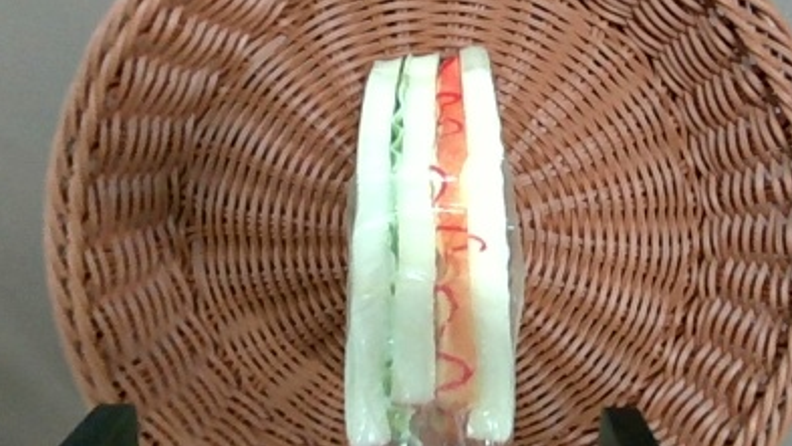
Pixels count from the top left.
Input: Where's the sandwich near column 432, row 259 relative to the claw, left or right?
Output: right
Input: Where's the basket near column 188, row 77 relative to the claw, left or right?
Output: left
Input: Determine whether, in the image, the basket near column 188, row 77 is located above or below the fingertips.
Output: above
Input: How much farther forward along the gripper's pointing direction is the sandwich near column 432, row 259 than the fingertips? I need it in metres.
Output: about 0.081m
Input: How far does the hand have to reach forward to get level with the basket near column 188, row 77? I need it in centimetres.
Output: about 16.1cm
